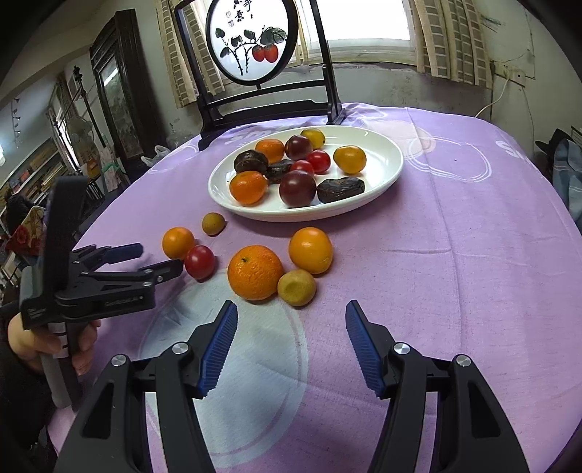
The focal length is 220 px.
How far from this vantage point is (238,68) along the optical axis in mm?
407

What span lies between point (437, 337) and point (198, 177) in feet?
1.36

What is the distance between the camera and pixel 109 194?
1.49 meters

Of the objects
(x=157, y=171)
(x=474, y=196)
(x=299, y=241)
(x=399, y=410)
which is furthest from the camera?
(x=157, y=171)

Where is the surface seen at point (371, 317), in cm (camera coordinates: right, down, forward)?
(5.7, 5.0, 14.8)

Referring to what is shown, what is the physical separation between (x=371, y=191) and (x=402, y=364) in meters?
0.15

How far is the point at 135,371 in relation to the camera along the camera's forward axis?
0.06 meters

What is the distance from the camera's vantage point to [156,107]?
1.18 m

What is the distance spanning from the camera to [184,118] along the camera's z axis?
1.24 metres

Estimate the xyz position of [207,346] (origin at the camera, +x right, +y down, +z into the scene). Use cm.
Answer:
(-3.3, 3.9, 7.9)

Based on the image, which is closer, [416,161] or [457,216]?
[457,216]

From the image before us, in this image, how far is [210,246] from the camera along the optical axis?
0.769ft

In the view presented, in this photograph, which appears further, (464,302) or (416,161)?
(416,161)

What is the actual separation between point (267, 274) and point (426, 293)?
12.3cm

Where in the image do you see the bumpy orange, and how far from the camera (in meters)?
(255, 272), 0.159 meters

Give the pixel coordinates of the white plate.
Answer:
(385, 178)

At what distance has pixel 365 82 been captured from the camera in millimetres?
780

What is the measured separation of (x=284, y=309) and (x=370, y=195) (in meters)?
0.12

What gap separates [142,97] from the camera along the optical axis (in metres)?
1.01
